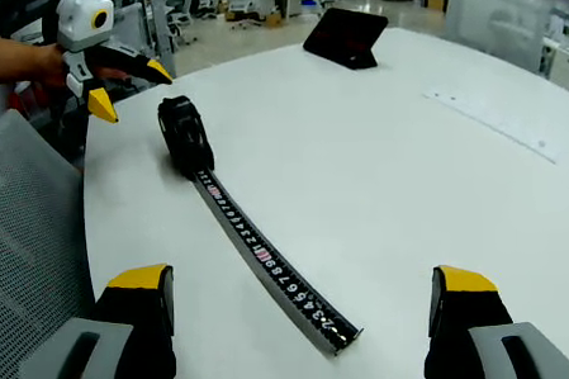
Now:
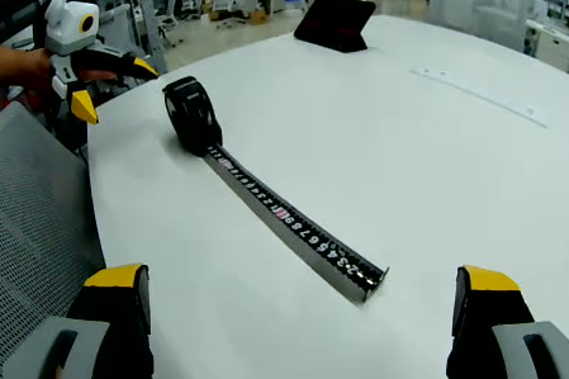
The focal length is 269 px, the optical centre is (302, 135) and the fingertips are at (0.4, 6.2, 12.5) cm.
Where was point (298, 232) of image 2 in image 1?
[277, 278]
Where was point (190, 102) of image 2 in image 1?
[180, 125]
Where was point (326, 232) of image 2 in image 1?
[305, 281]
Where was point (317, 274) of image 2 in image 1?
[293, 323]
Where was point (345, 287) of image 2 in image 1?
[318, 340]
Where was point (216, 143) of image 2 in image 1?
[207, 168]
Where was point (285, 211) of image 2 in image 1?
[267, 252]
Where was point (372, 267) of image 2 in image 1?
[347, 324]
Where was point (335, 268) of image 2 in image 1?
[309, 321]
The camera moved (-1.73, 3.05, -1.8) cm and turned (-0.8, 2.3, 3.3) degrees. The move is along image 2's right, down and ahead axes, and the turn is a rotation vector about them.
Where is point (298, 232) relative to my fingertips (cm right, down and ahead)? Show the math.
In image 1: (277, 278)
Lens distortion: too large to triangulate
Depth ~ 20.7 cm
Right of the camera ~ -0.3 cm
Down from the camera ~ 7.8 cm
Offset = (right, down, depth) - fingertips = (-0.3, 7.8, 20.7) - (0.4, 6.2, 12.5) = (-0.7, 1.6, 8.2) cm
Is that point where the fingertips would close? no
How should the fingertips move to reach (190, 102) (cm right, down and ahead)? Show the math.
In image 1: (180, 125)
Lens distortion: too large to triangulate
Depth ~ 29.4 cm
Right of the camera ~ -13.1 cm
Down from the camera ~ -4.0 cm
Offset = (right, down, depth) - fingertips = (-13.1, -4.0, 29.4) - (0.4, 6.2, 12.5) = (-13.5, -10.2, 16.9) cm
Is that point where the fingertips would close? no
